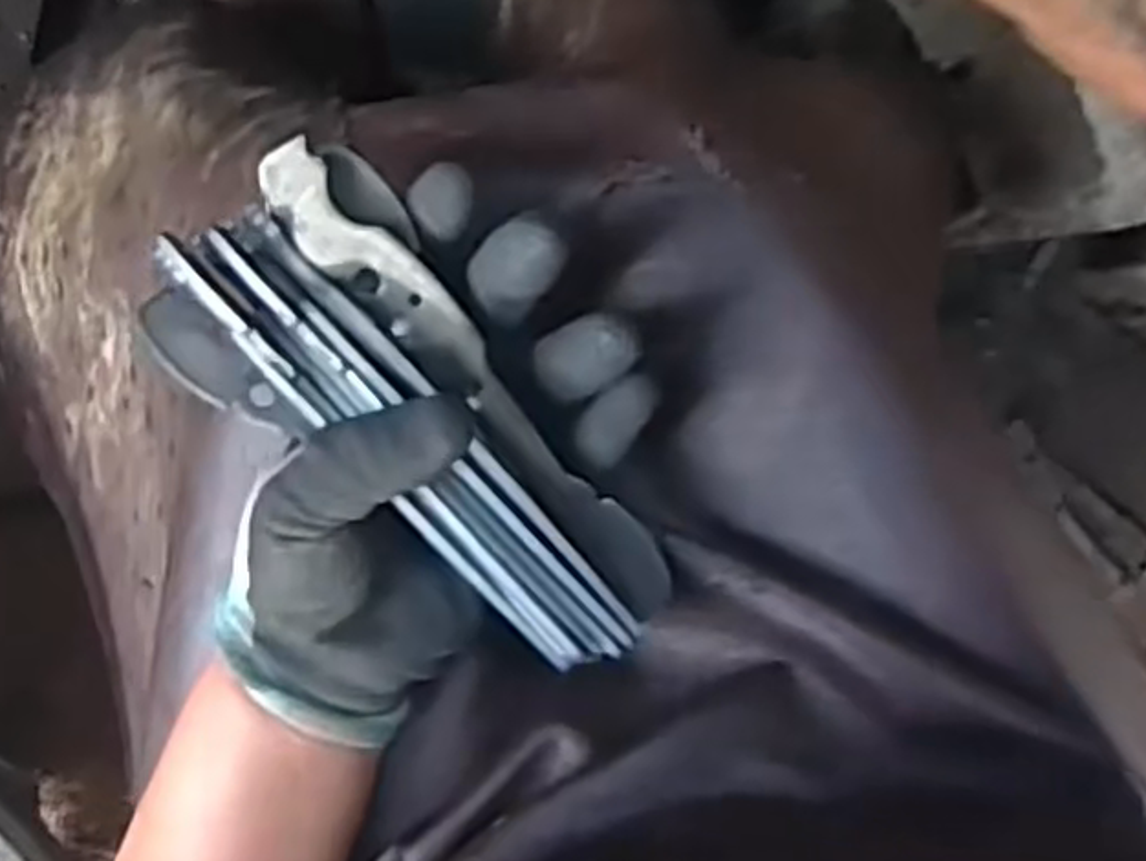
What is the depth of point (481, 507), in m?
0.353
